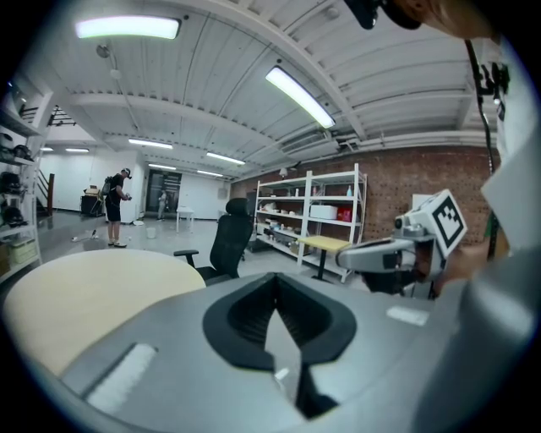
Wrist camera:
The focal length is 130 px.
What's the z-distance of the point at column 325, row 248 from the camera, in meters?
Answer:
1.45
What's the depth to the point at column 301, row 170, in meters?
Answer:
3.42
I'd like to know which is nearer the camera: the point at column 337, row 272 or the point at column 184, row 126.
Answer:
point at column 337, row 272
Please tell me the depth of the point at column 207, row 262 as seen from the camera. Give it in meters.
Answer:
2.14
